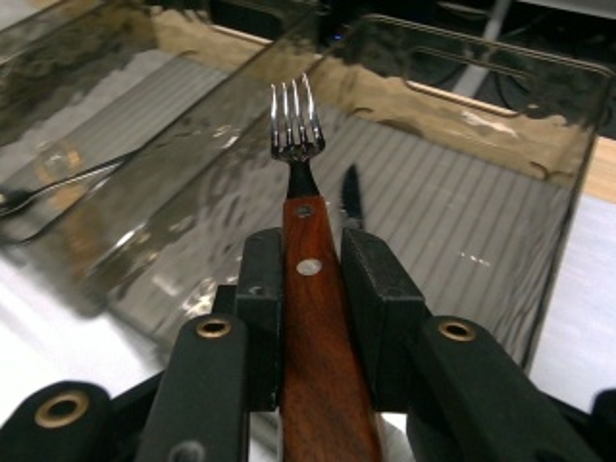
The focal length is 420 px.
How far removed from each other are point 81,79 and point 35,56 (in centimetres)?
4.2

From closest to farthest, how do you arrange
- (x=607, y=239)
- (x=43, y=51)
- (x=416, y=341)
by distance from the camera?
1. (x=416, y=341)
2. (x=607, y=239)
3. (x=43, y=51)

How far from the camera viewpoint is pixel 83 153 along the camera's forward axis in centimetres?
31.5

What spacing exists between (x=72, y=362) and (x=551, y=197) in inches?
11.17

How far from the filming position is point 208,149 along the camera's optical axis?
0.848 ft

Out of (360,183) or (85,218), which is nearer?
(85,218)

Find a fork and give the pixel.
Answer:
(305, 239)

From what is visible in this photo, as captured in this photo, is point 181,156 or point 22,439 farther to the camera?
point 181,156

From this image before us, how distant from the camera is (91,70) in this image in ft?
1.16

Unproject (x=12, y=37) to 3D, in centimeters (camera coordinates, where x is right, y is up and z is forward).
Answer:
(-22.0, 14.5, 29.1)

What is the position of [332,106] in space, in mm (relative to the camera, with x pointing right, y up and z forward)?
(17, 91, 310)

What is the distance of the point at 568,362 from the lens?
8.72 inches

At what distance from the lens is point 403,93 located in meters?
0.32

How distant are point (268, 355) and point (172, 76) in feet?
1.21

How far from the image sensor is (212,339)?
0.214 feet

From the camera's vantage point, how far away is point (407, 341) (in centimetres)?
7.4

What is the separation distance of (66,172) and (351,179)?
212 millimetres

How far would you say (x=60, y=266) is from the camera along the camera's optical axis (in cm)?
19.3
